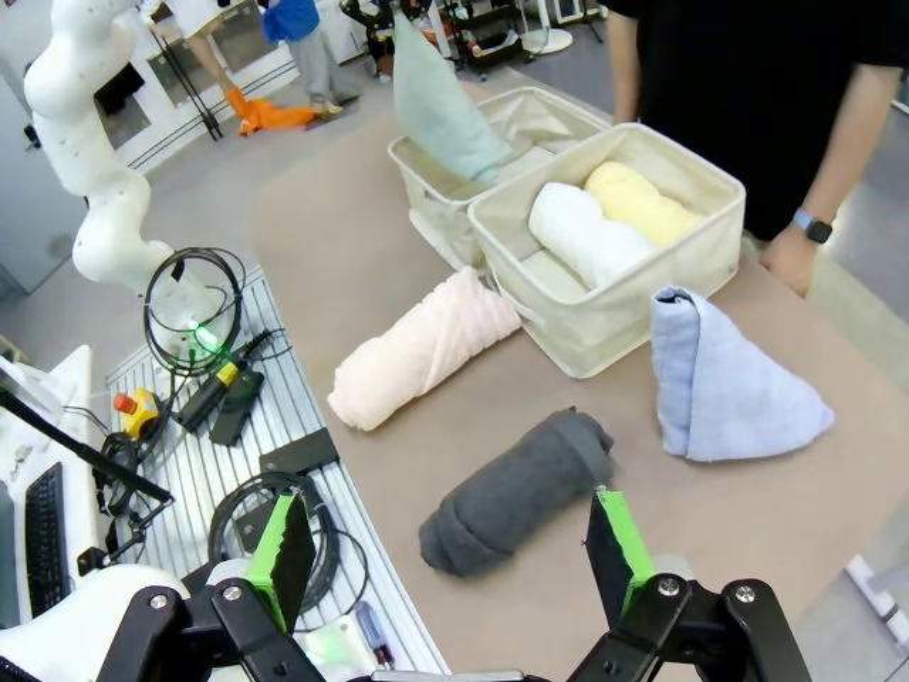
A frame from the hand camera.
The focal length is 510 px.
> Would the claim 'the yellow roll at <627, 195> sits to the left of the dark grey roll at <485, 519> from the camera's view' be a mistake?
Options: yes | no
yes
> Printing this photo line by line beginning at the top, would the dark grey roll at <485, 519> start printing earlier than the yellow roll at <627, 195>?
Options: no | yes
no
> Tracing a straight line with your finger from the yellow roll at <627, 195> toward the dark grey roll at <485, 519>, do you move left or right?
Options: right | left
left
